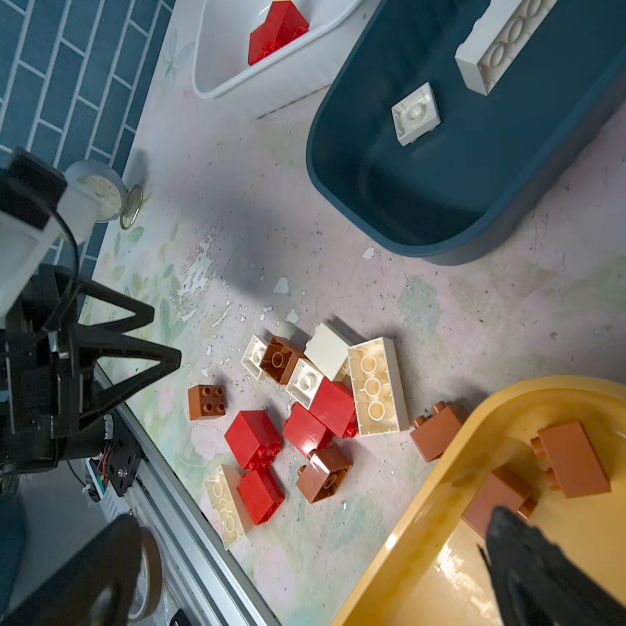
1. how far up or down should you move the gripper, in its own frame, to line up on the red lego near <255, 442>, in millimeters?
Down 138 mm.
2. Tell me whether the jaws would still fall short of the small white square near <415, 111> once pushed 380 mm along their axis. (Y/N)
N.
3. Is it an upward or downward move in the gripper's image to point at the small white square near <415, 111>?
Up.
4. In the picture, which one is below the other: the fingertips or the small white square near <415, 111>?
The fingertips.
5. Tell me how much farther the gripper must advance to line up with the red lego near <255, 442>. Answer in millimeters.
Approximately 174 mm.
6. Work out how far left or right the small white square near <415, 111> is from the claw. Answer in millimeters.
Right 89 mm.
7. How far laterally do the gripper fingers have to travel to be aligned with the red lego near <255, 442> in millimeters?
Left 43 mm.
